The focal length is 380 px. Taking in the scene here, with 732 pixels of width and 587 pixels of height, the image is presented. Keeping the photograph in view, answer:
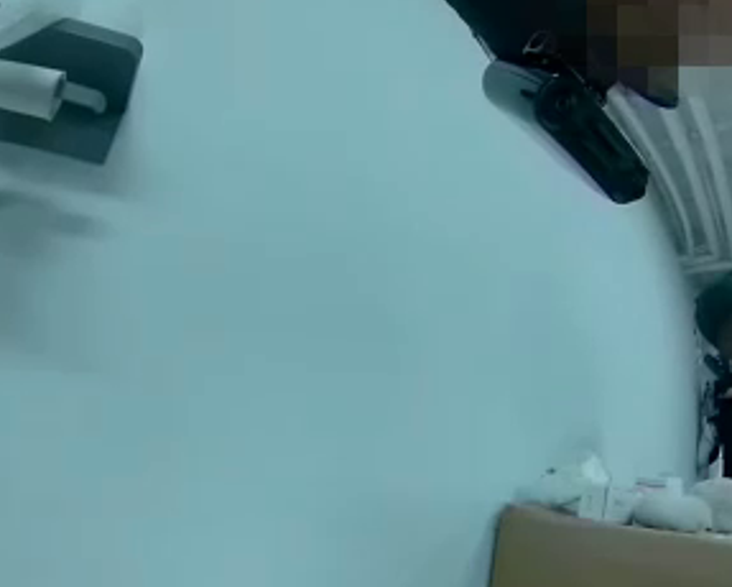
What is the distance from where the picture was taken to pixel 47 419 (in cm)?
29.8

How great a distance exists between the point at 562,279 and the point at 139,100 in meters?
0.95

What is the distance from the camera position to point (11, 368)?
0.963 ft

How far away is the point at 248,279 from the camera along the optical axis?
471mm

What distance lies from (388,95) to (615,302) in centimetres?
99.5

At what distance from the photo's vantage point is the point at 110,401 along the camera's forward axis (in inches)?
13.36

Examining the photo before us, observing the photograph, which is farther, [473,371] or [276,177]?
[473,371]

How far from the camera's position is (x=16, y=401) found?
0.29 meters

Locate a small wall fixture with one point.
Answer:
(52, 77)

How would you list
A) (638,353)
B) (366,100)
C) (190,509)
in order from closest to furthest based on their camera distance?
(190,509), (366,100), (638,353)

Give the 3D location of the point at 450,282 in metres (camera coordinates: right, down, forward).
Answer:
(0.146, -0.023, 0.691)

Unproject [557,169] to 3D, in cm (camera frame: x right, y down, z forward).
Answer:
(55.4, -38.9, 113.6)

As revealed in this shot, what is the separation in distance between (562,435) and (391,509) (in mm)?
550

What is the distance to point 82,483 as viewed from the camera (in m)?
0.29

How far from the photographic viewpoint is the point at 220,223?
1.545ft

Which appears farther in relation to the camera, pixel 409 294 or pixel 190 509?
pixel 409 294

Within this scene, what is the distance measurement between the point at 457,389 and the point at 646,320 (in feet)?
4.23

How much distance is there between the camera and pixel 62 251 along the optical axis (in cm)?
35.7
